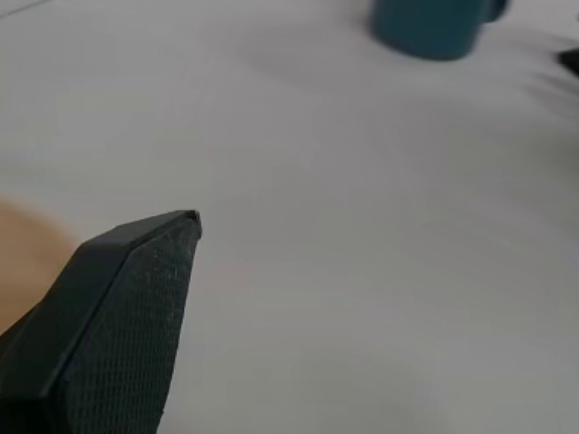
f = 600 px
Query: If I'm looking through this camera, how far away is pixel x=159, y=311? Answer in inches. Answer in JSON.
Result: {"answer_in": 3.4}
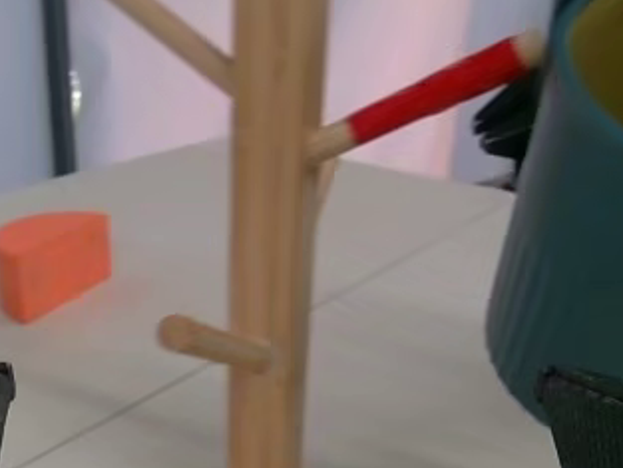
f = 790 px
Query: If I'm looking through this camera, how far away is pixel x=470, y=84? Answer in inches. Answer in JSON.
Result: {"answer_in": 7.8}
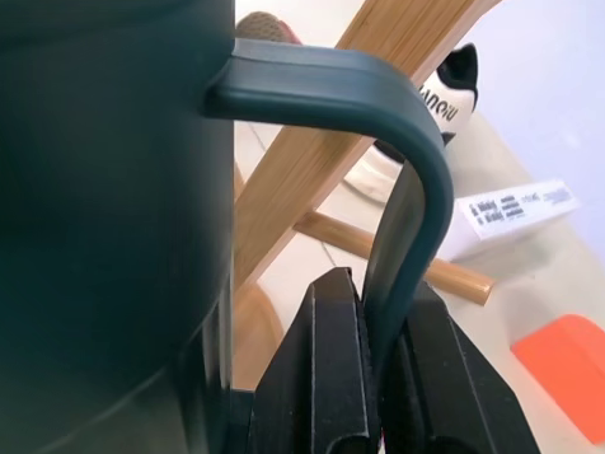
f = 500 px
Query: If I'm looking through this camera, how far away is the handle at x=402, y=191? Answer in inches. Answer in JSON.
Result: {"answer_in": 2.8}
